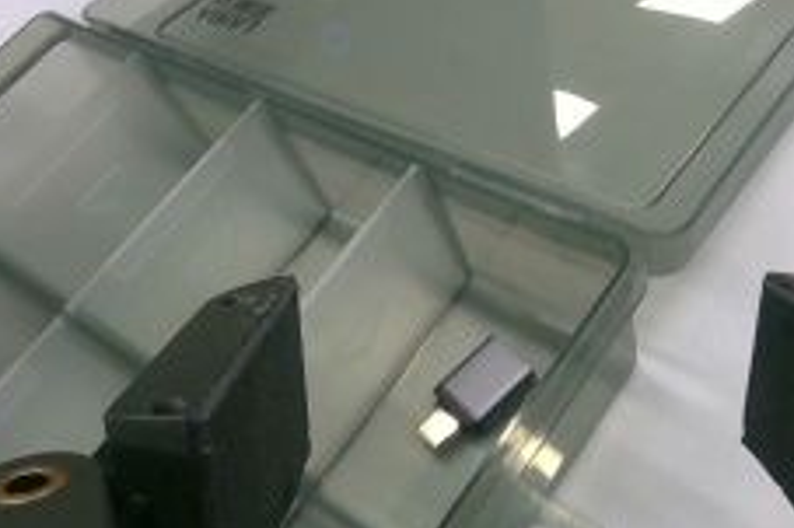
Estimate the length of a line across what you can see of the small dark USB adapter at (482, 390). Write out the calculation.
Physical size ≈ 2.6 cm
Endpoints: (430, 444), (516, 357)
Apparent size = √((516 - 430)² + (444 - 357)²) = 122 px
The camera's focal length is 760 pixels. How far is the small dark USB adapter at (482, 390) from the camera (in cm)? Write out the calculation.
Distance = focal length · physical size / apparent size = 760 · 2.6 / 122 = 16.2 cm
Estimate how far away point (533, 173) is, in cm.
19.5
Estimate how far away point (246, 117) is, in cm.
17.2
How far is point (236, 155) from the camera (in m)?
0.174
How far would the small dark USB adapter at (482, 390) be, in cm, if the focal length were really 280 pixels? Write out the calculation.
Distance = focal length · physical size / apparent size = 280 · 2.6 / 122 = 6.0 cm
